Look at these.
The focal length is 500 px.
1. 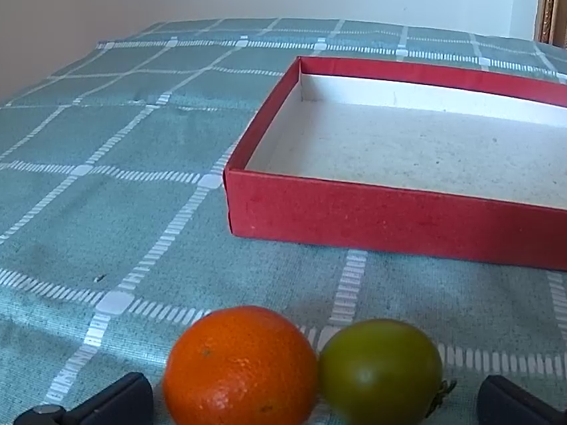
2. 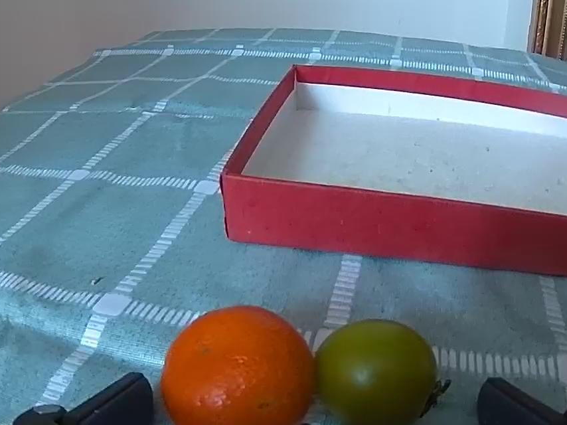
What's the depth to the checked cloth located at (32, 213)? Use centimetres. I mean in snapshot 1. About 24.0 centimeters
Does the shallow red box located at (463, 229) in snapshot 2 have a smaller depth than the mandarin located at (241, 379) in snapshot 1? Nope
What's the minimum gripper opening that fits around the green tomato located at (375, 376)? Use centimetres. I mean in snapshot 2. About 3.5 centimeters
